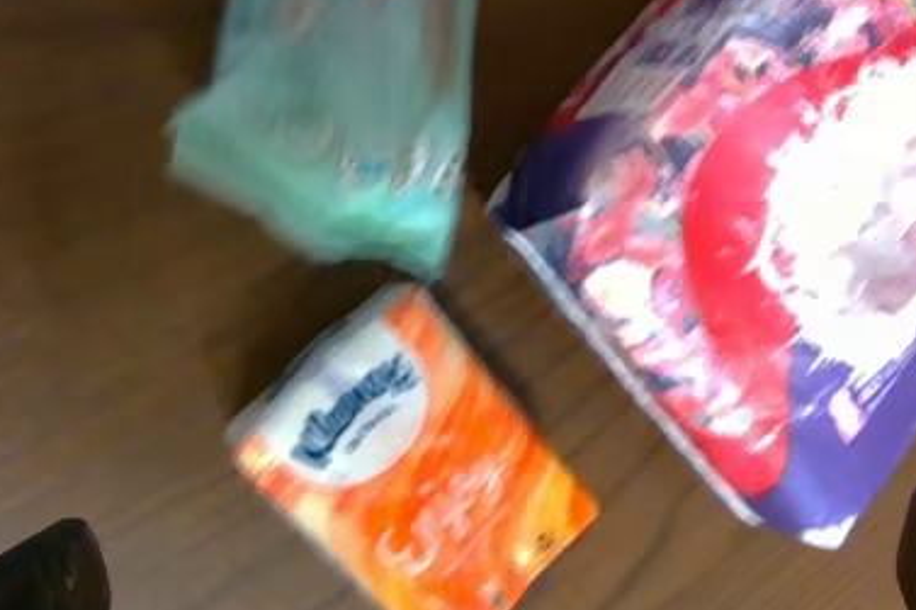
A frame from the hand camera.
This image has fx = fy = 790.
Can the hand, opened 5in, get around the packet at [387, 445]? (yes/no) yes
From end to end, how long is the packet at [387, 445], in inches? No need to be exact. 3in
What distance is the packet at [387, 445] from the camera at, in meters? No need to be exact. 0.17m
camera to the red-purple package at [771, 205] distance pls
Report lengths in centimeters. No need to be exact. 17cm
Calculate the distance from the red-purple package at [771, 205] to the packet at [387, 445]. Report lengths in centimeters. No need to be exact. 10cm
